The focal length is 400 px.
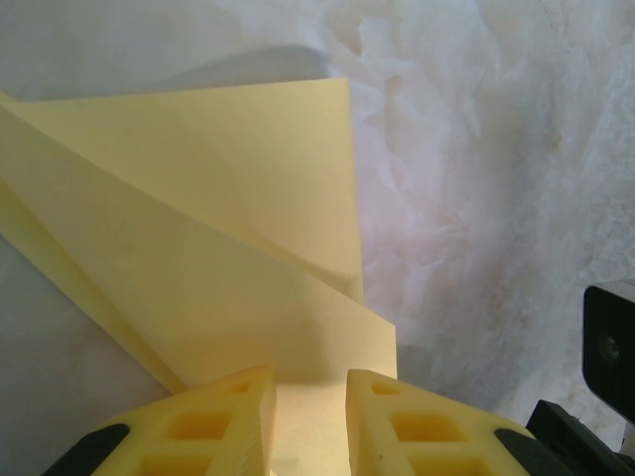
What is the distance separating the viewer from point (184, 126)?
7.5 cm

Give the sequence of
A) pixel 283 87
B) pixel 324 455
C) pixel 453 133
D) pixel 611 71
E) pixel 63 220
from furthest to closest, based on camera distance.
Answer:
1. pixel 611 71
2. pixel 453 133
3. pixel 324 455
4. pixel 283 87
5. pixel 63 220

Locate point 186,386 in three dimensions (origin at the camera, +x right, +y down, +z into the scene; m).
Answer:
(-0.029, 0.033, 0.086)

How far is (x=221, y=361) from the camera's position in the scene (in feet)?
0.293

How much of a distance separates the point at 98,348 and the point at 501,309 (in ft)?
0.578

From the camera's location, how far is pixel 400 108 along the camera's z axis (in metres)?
0.119

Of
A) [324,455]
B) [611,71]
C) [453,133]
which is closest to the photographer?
[324,455]

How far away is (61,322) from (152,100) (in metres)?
0.043

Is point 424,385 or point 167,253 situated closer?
point 167,253

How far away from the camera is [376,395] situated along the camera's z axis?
7.5 cm

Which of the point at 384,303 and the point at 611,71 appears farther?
the point at 611,71

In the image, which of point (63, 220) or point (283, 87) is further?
point (283, 87)

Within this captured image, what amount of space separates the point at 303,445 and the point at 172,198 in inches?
3.13

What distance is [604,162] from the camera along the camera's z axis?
0.262 metres

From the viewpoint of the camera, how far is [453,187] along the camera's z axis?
5.74 inches

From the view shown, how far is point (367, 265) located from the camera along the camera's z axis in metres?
0.121

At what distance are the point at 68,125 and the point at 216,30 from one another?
3.4 cm

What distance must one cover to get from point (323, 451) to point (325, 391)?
19mm

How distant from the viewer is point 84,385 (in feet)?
0.237

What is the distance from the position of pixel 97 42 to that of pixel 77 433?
0.232 ft

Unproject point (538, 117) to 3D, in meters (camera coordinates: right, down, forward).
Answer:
(0.102, -0.055, 0.184)

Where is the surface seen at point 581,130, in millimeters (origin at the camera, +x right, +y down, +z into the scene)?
(148, -61, 223)

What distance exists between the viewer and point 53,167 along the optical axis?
63 millimetres
